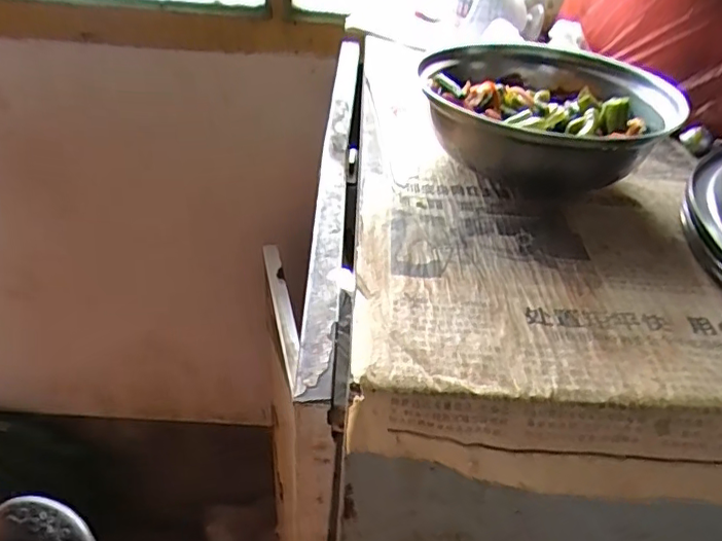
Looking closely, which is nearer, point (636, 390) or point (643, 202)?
point (636, 390)

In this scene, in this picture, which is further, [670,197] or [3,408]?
[3,408]

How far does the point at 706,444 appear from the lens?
0.222 meters

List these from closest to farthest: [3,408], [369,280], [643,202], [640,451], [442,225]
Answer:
[640,451] → [369,280] → [442,225] → [643,202] → [3,408]

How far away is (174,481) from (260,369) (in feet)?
0.997

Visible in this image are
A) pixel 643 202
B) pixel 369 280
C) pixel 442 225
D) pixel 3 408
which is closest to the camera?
pixel 369 280

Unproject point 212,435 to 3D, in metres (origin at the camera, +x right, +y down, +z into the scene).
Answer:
(-0.251, 0.279, 1.002)

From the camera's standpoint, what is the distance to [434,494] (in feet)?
0.838

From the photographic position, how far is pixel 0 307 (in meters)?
0.895

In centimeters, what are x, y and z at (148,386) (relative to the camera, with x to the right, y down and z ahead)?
(-34.4, 18.8, 96.2)

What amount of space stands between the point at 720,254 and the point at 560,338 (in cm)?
10.9

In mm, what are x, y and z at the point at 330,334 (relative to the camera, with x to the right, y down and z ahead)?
(-15, 32, 291)

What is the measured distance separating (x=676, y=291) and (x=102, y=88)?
524 millimetres

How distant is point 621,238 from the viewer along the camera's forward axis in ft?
0.988

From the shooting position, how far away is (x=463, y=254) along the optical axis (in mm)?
284

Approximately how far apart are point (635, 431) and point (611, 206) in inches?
5.73

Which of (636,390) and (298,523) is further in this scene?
(298,523)

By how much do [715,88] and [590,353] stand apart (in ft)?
0.848

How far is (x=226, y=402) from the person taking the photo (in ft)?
3.170

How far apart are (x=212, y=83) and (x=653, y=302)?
0.532 meters

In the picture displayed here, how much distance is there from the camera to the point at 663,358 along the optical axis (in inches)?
9.34

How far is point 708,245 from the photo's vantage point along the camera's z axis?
294 mm

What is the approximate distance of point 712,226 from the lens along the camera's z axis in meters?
0.299
